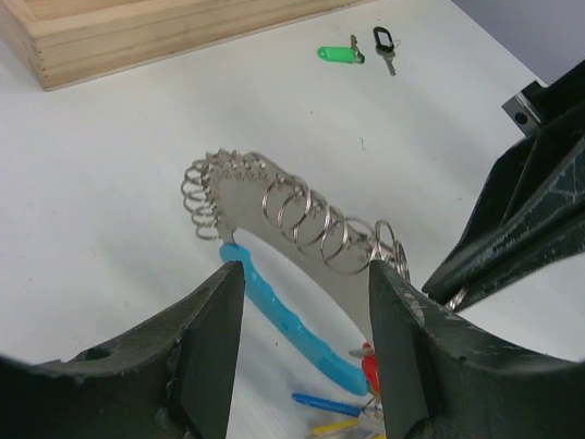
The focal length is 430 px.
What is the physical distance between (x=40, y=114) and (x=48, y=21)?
0.222 ft

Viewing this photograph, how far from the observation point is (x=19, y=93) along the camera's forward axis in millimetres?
333

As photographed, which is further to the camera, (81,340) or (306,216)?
(81,340)

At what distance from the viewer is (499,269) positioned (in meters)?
0.14

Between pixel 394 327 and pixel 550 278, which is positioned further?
pixel 550 278

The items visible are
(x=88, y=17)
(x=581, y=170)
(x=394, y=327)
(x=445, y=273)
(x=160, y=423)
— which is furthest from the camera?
(x=88, y=17)

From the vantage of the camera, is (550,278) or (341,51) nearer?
(550,278)

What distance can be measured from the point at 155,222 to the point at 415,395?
0.850ft

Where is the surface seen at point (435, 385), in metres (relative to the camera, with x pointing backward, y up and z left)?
(-0.070, -0.028, -0.024)

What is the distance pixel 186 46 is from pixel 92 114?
0.12 meters

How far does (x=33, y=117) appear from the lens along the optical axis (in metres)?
0.33

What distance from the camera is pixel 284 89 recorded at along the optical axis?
1.384 feet

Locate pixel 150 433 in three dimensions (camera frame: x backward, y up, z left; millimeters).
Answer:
(-63, -31, 21)

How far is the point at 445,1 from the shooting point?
0.63 metres

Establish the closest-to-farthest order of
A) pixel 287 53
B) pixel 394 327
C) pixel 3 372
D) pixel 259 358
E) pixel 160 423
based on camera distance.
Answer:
pixel 3 372 → pixel 160 423 → pixel 394 327 → pixel 259 358 → pixel 287 53

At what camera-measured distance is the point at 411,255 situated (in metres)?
0.36

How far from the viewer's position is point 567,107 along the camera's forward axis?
0.17 meters

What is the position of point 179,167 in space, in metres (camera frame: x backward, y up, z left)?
(-0.339, 0.041, 0.089)

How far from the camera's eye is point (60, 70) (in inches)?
13.12

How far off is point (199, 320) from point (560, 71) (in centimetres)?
72.0

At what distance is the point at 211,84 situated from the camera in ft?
1.30

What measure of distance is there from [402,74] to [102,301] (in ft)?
1.32

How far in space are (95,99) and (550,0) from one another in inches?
24.53
